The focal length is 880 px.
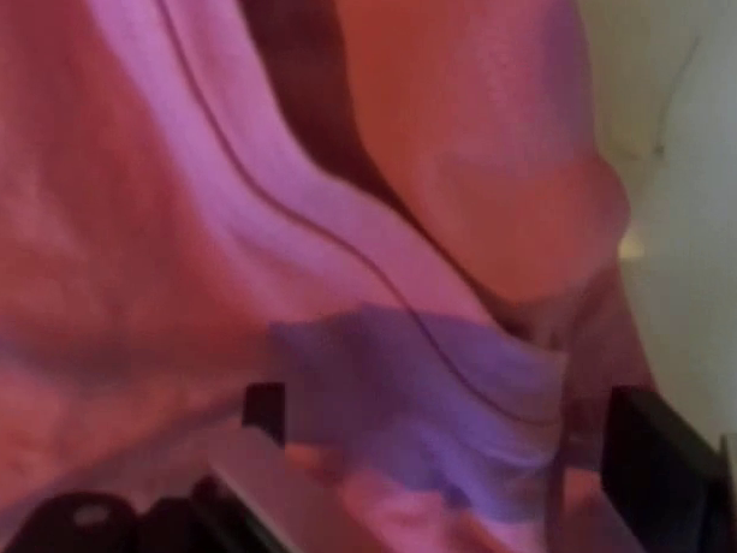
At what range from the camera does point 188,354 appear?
0.172 meters

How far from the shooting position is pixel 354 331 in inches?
6.68

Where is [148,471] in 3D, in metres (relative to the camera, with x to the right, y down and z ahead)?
(-0.044, 0.039, 0.173)

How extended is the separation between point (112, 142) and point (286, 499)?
0.085m

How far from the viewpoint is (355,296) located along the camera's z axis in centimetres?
16.8

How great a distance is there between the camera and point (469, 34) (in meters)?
0.159

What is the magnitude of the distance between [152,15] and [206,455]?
8.4cm

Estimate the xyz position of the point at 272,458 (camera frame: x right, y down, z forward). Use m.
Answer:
(-0.014, 0.026, 0.126)

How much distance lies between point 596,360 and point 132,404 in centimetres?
9.2

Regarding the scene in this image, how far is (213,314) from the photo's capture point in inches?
6.77

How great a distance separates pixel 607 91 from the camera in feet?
0.550

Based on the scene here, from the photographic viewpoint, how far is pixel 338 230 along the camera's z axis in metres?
0.164

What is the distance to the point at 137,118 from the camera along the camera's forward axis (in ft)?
0.539

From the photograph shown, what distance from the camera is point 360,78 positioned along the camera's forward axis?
6.36 inches

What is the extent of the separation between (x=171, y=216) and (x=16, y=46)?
42mm

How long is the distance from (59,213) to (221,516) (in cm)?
7.9

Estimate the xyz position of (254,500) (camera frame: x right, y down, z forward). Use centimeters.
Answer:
(-1.5, 2.9, 11.2)

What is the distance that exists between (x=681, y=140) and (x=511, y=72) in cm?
3.6
